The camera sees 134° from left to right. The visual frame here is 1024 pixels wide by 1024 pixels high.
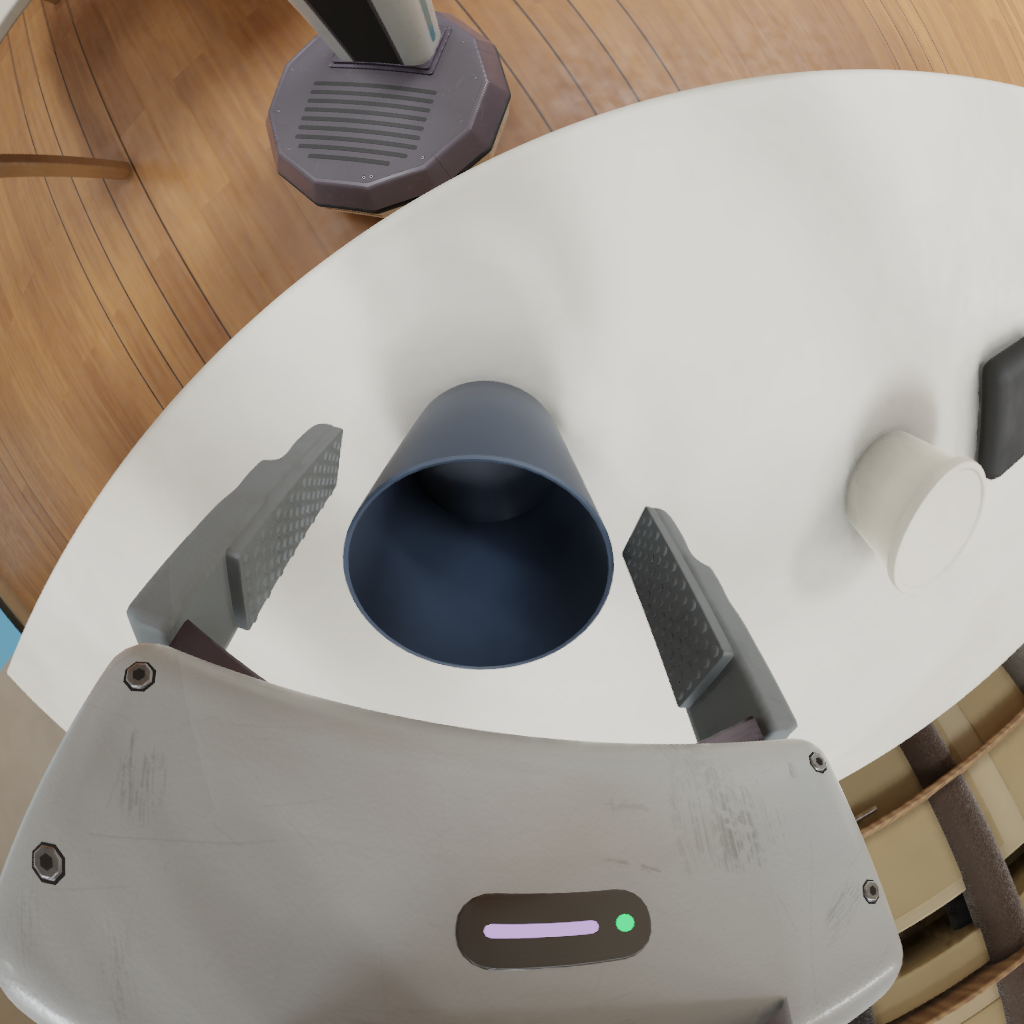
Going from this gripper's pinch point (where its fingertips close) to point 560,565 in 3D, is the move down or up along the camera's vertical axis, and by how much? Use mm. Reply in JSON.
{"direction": "down", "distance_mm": 31}

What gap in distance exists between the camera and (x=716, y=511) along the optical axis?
286mm

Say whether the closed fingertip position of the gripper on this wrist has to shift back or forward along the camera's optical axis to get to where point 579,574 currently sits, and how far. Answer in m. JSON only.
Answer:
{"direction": "forward", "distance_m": 0.044}

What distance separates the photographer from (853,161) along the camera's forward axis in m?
0.155

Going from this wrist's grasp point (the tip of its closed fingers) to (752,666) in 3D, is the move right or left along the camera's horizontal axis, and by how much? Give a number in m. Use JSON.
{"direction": "right", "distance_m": 0.062}

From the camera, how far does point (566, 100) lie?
74.9 cm

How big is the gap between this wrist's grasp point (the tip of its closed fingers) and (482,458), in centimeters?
1.8

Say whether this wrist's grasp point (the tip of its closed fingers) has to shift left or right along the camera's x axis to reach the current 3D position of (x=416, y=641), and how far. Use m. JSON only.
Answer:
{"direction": "left", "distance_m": 0.035}

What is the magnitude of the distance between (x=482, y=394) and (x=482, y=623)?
0.109m

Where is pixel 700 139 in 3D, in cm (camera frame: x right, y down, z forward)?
(10.4, -20.5, 16.4)

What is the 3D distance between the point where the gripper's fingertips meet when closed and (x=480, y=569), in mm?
98

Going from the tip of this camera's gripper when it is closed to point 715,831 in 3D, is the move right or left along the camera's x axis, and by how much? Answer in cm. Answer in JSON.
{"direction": "right", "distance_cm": 3.1}

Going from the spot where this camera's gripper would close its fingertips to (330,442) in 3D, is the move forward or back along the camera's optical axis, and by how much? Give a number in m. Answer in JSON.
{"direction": "back", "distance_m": 0.025}

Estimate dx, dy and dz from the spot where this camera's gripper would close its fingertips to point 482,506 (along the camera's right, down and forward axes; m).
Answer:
(-0.012, 0.002, 0.123)

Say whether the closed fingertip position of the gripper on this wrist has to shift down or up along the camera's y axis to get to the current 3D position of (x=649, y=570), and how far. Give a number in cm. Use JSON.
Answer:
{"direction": "down", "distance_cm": 2.4}

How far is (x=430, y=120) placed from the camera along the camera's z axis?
0.604m

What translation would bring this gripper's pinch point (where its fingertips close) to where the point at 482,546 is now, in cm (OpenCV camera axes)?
(-1.1, 2.6, 10.8)

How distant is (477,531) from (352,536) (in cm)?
12.3

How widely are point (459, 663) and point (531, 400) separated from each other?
0.136m

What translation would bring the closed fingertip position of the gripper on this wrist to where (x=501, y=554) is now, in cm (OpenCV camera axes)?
(0.1, 2.9, 10.0)
